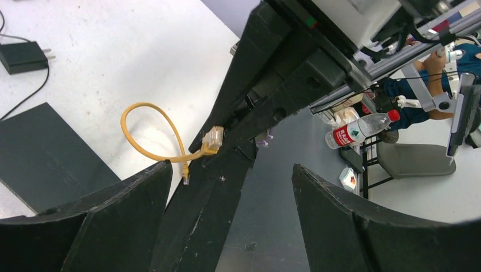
From the end effector fingertips to the plug at [24, 59] it is 388 mm.
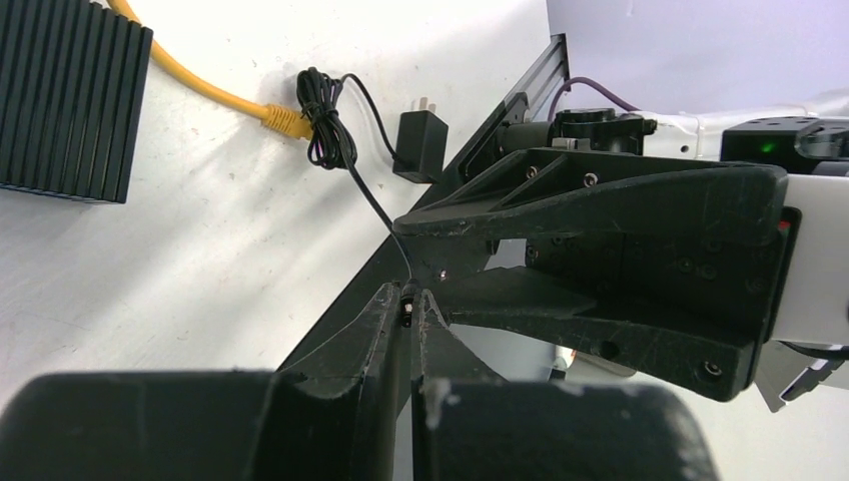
From the end effector fingertips to the black power adapter at [422, 130] it is 201 mm.
